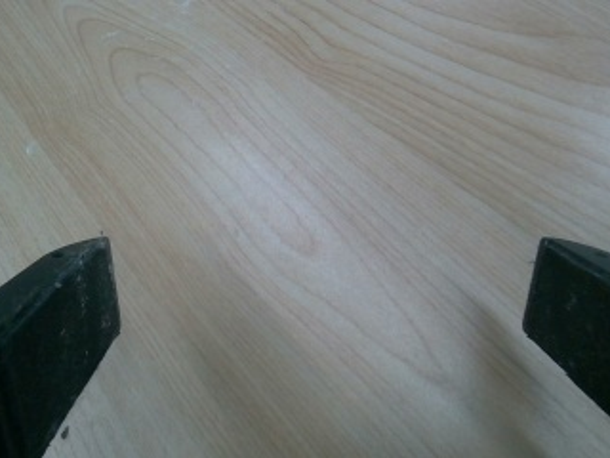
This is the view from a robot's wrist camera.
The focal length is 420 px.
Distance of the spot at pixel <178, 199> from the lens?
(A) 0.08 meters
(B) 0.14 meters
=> B
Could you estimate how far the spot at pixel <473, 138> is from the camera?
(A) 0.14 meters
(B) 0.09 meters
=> A
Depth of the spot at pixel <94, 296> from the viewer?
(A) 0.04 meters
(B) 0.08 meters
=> B
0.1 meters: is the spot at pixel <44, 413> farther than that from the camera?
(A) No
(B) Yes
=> A
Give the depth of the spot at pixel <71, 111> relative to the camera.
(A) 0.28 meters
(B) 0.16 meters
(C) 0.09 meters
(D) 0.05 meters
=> B
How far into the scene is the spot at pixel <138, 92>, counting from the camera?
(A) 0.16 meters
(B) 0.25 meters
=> A
